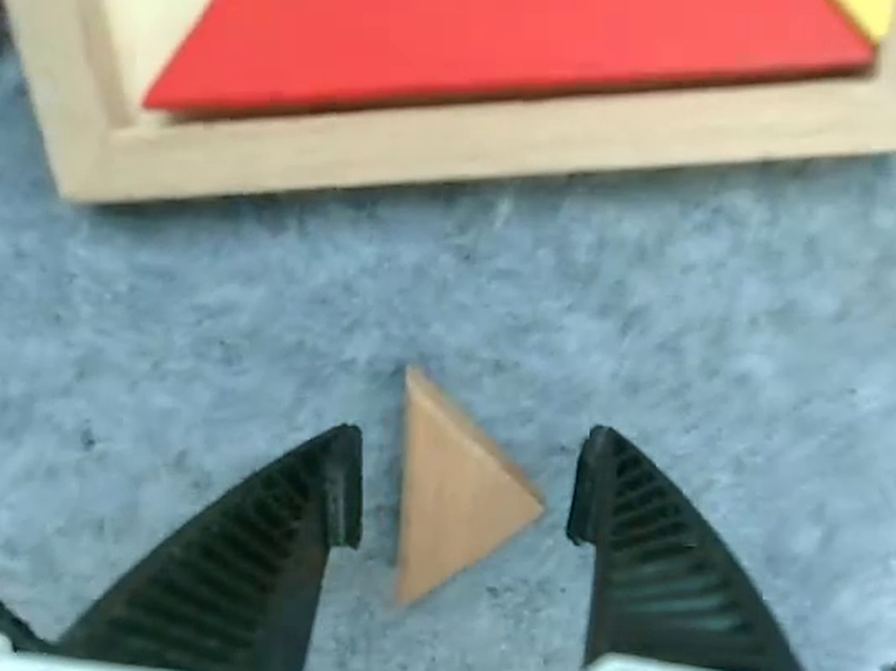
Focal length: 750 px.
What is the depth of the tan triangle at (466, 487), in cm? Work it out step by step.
Physical size ≈ 2.3 cm
Opposite edges: (402, 485), (536, 491)
Size in the image = √((536 − 402)² + (491 − 485)²) = 134 px
Distance = focal length × physical size / size in the image = 750 × 2.3 / 134 = 12.9 cm
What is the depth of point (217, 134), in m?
0.103
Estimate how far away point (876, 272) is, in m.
0.117
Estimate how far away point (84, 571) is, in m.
0.143
